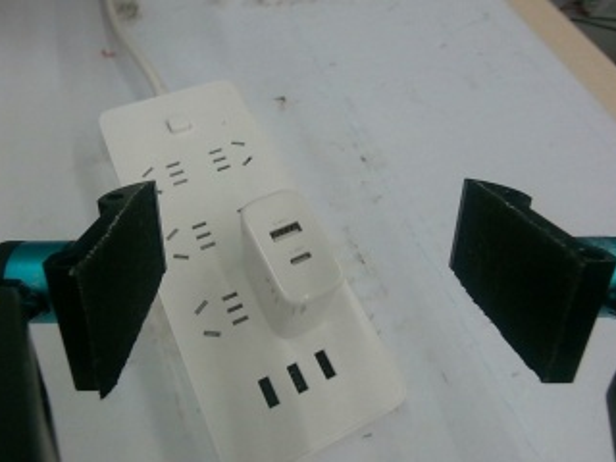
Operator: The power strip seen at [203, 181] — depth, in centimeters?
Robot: About 22.4 centimeters.
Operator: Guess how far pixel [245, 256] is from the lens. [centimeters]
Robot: About 19.3 centimeters.
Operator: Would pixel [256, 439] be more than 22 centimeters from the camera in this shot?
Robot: No.
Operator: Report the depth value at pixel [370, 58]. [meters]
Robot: About 0.337 meters.
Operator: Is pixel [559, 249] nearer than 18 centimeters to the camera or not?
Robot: Yes.
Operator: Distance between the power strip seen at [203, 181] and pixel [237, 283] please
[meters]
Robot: About 0.063 meters.
